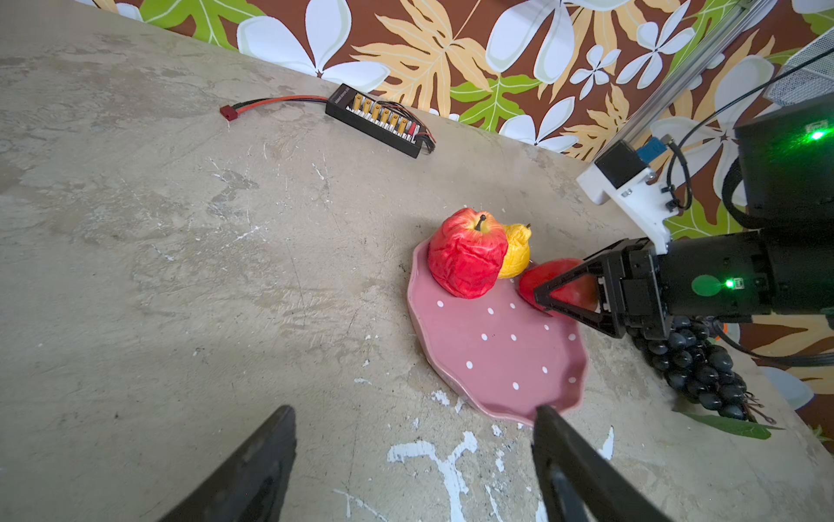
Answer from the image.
<question>If a plan requires the green leaf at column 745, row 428 to be right of the gripper in the camera view, is that requirement met?</question>
<answer>yes</answer>
<question>If the green leaf were moved to the opposite side of the gripper, would it then be to the right of the gripper from the camera's view?</question>
<answer>no</answer>
